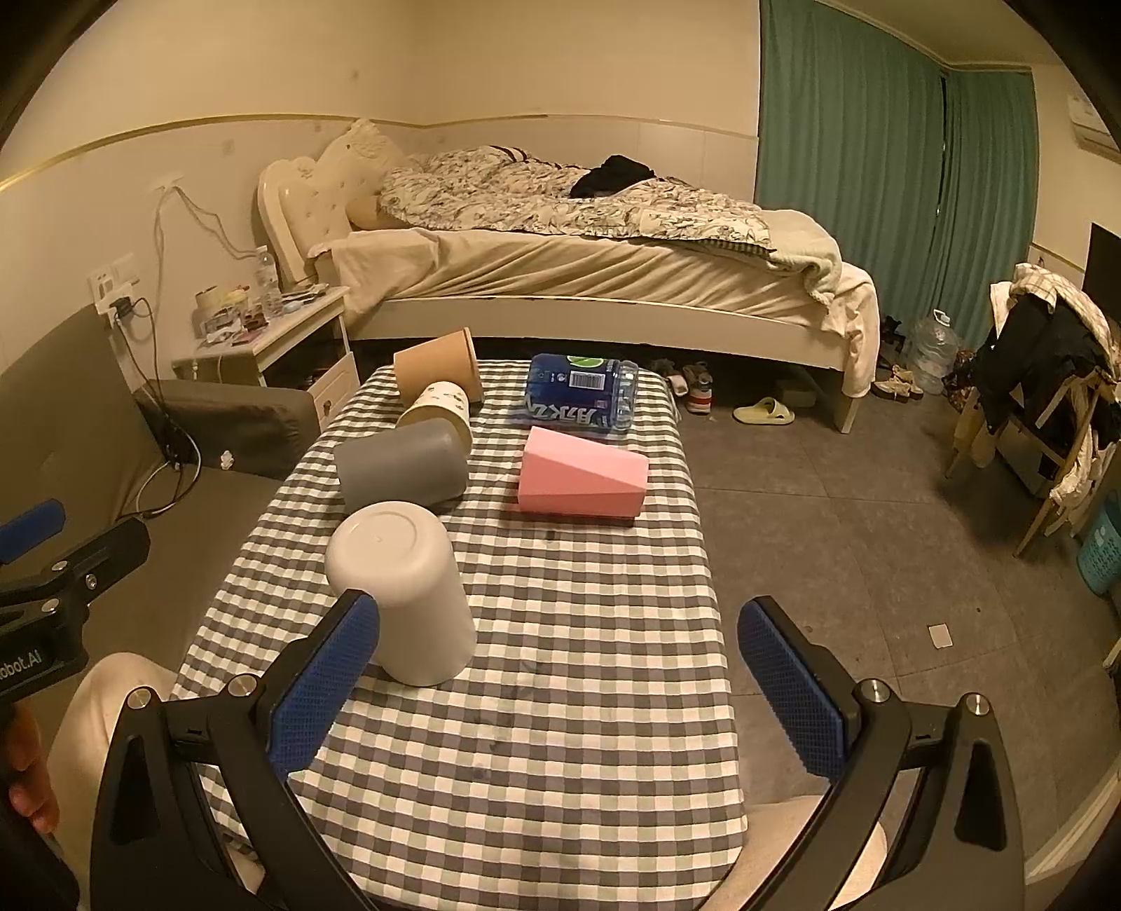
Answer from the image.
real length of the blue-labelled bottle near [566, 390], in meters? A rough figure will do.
approximately 0.11 m
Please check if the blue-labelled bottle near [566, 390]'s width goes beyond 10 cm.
nope
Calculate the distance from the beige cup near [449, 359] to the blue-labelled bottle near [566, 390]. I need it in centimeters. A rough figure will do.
approximately 13 cm
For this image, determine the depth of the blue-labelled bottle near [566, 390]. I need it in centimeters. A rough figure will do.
approximately 42 cm
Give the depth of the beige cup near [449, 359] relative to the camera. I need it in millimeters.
approximately 432 mm
